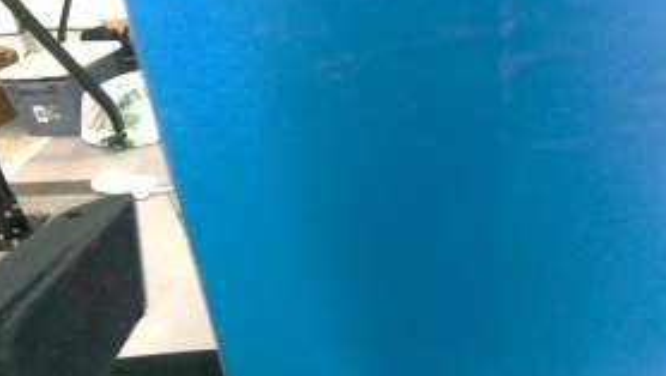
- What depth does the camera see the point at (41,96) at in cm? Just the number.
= 214
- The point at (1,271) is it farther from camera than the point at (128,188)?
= no
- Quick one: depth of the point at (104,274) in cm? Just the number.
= 8
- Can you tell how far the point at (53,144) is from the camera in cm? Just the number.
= 212
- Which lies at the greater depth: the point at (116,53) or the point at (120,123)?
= point at (116,53)
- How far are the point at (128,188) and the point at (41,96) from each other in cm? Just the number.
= 73
